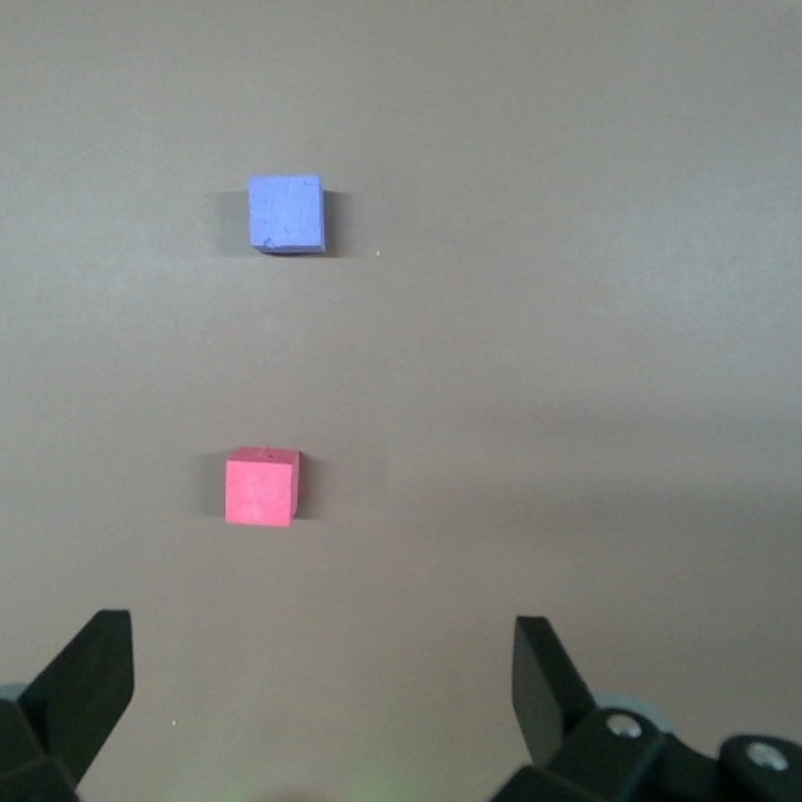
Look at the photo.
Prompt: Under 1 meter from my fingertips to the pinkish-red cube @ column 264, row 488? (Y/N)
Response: Y.

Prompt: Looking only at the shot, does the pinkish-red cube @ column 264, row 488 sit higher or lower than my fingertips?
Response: Higher.

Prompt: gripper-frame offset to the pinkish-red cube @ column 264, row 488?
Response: Left 81 mm, down 49 mm, forward 424 mm.

